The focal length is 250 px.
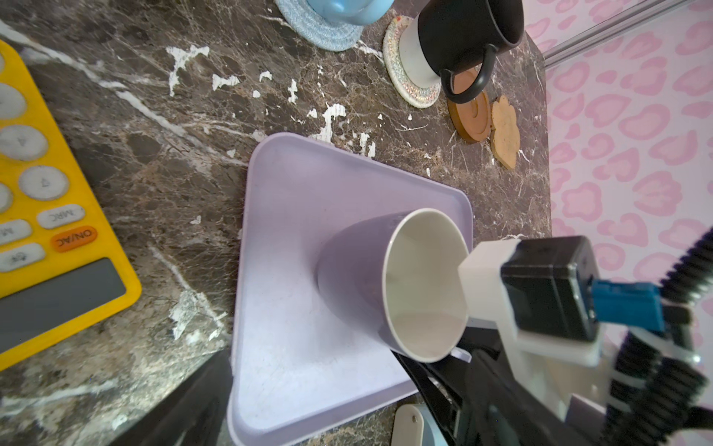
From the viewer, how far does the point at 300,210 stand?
0.21 m

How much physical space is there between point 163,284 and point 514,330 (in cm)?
19.7

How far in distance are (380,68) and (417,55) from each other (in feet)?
0.14

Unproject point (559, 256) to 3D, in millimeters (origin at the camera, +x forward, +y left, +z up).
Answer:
(98, -83, -12)

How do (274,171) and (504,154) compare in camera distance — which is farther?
(504,154)

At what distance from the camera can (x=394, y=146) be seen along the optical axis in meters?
0.29

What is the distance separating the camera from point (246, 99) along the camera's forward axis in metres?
0.20

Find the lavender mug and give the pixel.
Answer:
[355, 277]

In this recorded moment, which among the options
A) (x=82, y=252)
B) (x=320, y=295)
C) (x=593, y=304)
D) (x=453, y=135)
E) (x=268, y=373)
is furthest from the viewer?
(x=453, y=135)

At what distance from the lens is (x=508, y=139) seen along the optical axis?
1.523ft

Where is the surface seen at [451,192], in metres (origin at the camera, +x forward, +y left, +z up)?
(0.335, -0.140, 0.038)

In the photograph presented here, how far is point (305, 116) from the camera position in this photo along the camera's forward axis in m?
0.23

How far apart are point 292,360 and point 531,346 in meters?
0.16

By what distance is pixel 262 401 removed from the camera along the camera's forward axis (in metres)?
0.18

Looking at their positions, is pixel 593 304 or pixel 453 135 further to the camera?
pixel 453 135

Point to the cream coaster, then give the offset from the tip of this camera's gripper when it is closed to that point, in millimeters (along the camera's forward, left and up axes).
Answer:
(414,94), offset (216, -85, 200)

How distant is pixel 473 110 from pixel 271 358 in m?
0.42

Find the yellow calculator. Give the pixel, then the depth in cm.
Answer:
(58, 231), 12.2 cm

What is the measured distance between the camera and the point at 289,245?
0.672ft

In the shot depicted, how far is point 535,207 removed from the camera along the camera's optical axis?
54.3cm
